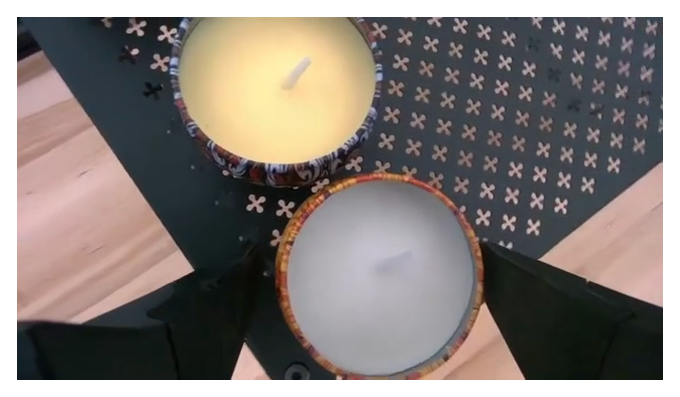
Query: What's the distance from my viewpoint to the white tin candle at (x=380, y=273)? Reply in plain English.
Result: The white tin candle at (x=380, y=273) appears at a camera distance of 3.8in.
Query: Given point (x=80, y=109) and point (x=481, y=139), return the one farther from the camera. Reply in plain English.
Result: Given point (x=80, y=109) and point (x=481, y=139), the farther one from the lens is point (x=80, y=109).
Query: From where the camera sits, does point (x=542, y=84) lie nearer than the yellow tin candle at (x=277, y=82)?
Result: no
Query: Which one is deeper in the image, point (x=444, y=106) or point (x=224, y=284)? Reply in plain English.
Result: Between point (x=224, y=284) and point (x=444, y=106), the greater distance from the camera belongs to point (x=444, y=106).
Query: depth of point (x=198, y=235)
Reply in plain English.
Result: The range from the camera to point (x=198, y=235) is 4.7in.
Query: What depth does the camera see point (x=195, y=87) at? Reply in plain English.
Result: From where the picture was taken, point (x=195, y=87) is about 3.5in away.
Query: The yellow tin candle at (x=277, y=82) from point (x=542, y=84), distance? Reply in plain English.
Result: A string stretched from the yellow tin candle at (x=277, y=82) to point (x=542, y=84) would measure 4.6in.
